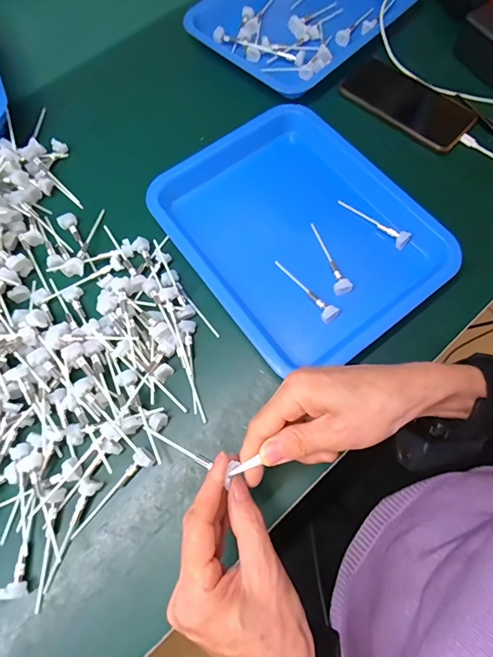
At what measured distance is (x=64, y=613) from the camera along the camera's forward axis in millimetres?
340

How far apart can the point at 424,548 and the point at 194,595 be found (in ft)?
0.785

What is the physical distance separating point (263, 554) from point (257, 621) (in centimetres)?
3.2

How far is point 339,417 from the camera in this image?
0.252m

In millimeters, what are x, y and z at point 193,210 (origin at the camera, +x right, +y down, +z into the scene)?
(-61, -140, 457)

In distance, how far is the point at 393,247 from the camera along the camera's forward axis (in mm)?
414

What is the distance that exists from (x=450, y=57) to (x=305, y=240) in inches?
12.88

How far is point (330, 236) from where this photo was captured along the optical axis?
0.455 m

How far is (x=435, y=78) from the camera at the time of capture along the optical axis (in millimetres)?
510

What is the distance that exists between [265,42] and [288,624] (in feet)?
2.029

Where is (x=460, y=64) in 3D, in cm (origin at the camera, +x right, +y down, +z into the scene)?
(28.9, -35.7, 48.8)

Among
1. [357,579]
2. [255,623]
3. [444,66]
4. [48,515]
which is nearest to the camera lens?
[255,623]

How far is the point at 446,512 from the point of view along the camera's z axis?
38.4 centimetres

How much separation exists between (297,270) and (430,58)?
0.371 metres

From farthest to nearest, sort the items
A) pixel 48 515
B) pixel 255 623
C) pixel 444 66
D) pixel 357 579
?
pixel 444 66 > pixel 357 579 > pixel 48 515 > pixel 255 623

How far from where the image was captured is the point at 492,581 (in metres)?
0.242

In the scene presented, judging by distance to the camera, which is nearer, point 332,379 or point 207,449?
point 332,379

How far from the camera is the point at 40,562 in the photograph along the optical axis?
0.355 metres

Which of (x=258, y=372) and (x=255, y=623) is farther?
(x=258, y=372)

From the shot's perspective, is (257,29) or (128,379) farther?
(257,29)

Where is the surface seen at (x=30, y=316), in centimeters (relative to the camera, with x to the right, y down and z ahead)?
(-20.3, -1.4, 39.0)

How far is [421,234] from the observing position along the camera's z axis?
0.393m

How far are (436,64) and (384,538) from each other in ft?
1.969
